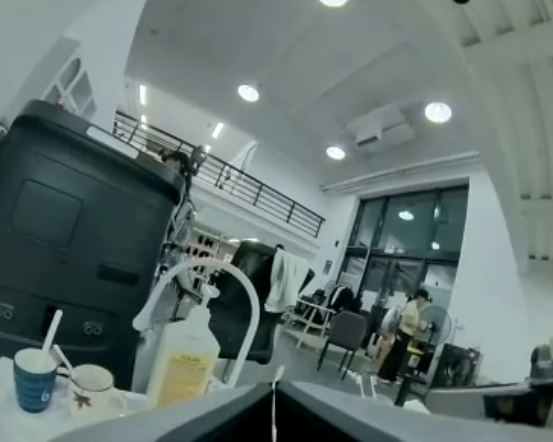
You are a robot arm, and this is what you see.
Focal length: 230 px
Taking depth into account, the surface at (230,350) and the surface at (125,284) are 65 centimeters apart.
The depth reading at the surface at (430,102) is 408 centimeters.
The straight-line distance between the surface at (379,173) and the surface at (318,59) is 323 centimeters.
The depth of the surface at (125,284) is 55 centimeters.
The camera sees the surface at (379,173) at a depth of 601 centimeters.
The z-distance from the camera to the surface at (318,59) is 425 centimeters.
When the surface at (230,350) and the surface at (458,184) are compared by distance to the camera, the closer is the surface at (230,350).
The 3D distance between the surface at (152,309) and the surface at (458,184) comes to 624 centimeters.
